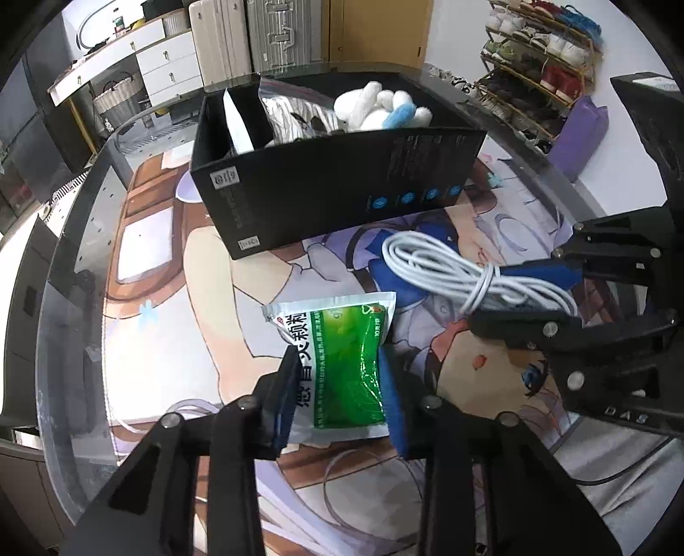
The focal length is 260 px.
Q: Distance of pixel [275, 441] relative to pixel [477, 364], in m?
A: 0.119m.
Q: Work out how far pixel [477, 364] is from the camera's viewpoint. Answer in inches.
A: 5.2in.
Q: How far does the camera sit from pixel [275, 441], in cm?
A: 6.6cm.
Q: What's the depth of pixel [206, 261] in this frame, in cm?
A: 16.0cm.
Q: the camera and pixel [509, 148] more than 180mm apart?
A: Yes.
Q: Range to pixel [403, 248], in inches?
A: 5.7in.
